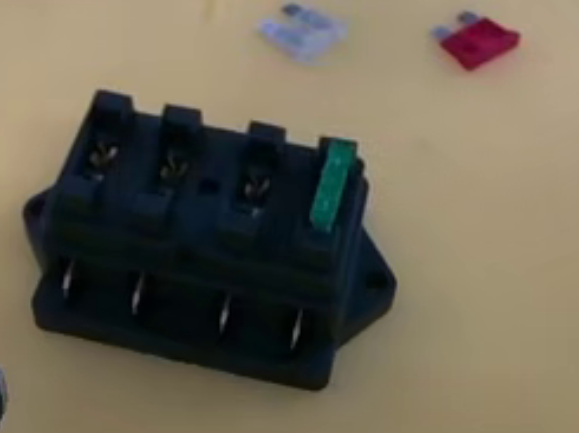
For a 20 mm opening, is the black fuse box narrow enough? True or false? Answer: False
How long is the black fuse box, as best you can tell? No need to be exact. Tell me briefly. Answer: Roughly 82 mm at its longest.
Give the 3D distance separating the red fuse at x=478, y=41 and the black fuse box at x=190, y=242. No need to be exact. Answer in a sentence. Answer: I'd say 125 mm.
